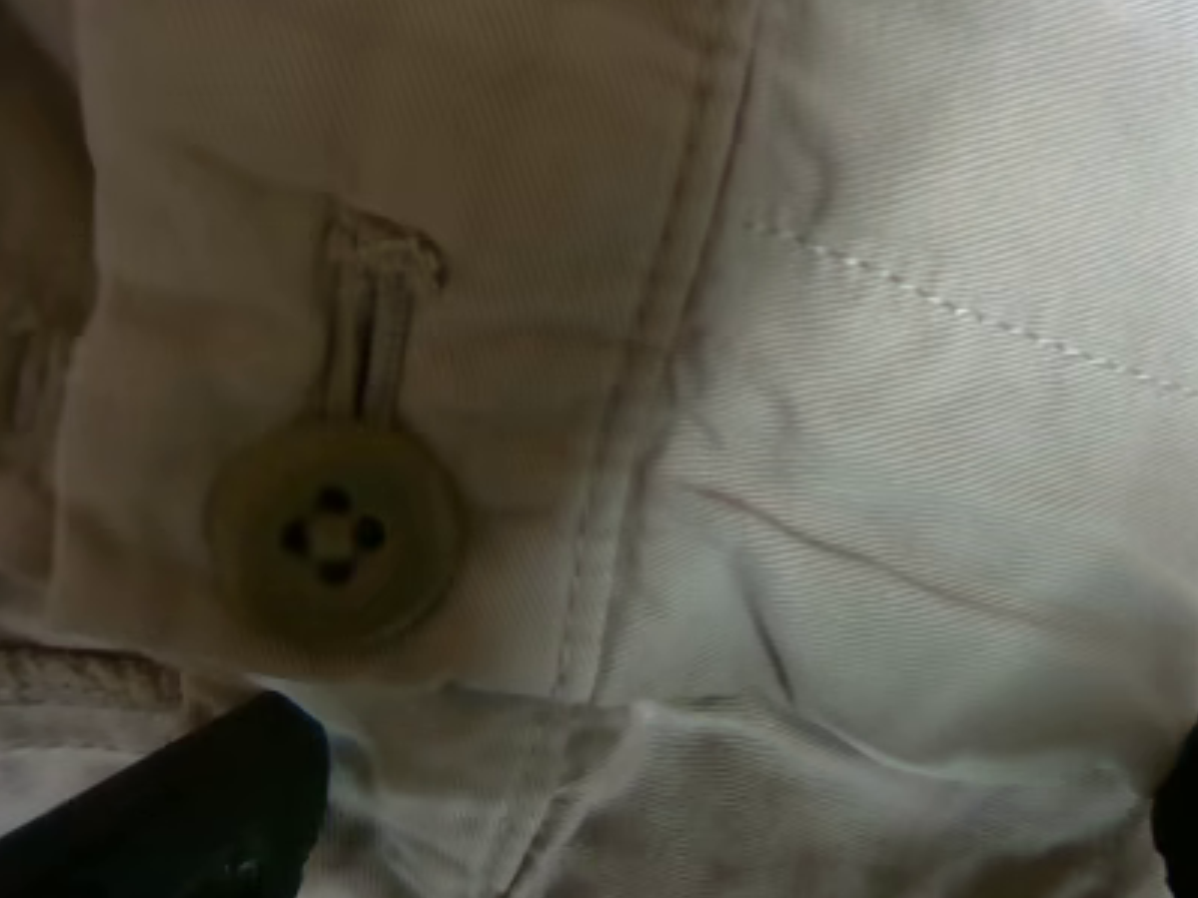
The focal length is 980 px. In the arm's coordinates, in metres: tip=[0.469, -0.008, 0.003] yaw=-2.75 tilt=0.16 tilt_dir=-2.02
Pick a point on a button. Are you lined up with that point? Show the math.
Button: pixel (331, 503)
Spot straight below the gripper: (730, 716)
Offset right in the image ≈ -0.036 m
Offset up in the image ≈ 0.025 m
Image right, in the arm's axes = (cos(yaw), sin(yaw)) = (cos(-2.75), sin(-2.75)) = (-0.924, -0.382)
Image up, in the arm's axes = (-sin(yaw), cos(yaw)) = (0.382, -0.924)
Move = offset right × image right + offset up × image up = -0.036 × (-0.924, -0.382) + 0.025 × (0.382, -0.924) = (0.043, -0.009) m
Target = tip + move = (0.469, -0.008) + (0.043, -0.009) = (0.512, -0.017) m
Length of the move = √(0.043² + (-0.009)²) = 0.044 m
Lined up (within 0.02 m)? 0.044 ≥ 0.02, so no
